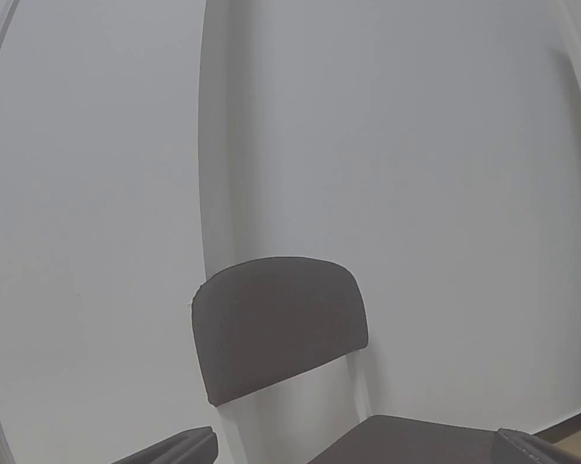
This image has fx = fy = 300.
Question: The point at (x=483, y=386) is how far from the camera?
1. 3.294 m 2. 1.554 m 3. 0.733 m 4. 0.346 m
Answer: 3

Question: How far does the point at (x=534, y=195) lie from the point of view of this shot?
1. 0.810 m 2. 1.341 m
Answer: 1

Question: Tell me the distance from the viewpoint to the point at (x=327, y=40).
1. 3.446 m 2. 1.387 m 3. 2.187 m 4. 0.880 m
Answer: 4

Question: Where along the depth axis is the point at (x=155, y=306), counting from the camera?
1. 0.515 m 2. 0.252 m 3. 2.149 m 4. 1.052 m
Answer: 1

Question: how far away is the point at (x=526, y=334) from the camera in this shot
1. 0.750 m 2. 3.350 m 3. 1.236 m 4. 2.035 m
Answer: 1

